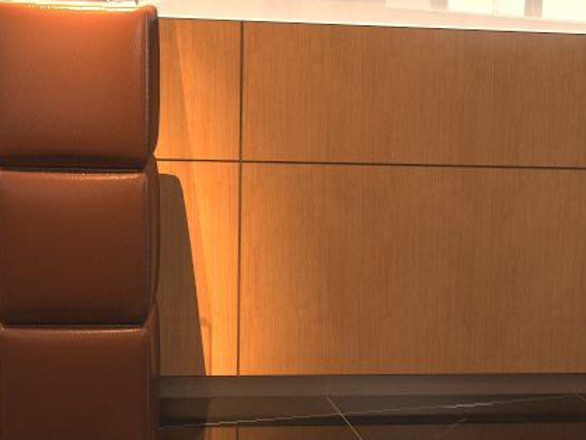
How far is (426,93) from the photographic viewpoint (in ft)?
15.3

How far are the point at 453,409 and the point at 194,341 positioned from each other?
3.37ft

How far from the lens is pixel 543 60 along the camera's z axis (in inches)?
183

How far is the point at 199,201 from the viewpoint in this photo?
470 cm

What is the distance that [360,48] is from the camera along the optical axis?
4.62 metres

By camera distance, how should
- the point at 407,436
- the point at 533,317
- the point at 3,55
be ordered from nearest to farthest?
1. the point at 3,55
2. the point at 407,436
3. the point at 533,317

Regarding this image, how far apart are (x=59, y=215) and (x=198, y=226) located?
0.93m

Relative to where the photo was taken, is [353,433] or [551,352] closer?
[353,433]

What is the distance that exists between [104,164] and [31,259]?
363 millimetres

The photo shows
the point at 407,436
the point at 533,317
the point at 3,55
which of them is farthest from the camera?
the point at 533,317

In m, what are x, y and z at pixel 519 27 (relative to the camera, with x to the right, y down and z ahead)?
(0.85, -0.73, 4.63)

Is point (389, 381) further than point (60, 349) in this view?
Yes

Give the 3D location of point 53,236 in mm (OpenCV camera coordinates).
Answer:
(-715, 50, 3868)

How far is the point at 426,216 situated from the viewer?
15.6 ft

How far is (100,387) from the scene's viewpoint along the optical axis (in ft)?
13.0

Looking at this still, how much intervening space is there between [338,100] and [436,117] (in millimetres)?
376

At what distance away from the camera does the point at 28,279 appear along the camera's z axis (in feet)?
12.8

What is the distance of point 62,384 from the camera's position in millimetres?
3956

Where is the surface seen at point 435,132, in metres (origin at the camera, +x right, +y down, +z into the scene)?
(0.54, -0.33, 4.69)

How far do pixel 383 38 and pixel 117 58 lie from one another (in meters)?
1.21

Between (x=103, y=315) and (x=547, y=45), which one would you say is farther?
(x=547, y=45)

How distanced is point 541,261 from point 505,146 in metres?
0.48

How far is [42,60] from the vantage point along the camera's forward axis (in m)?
3.77
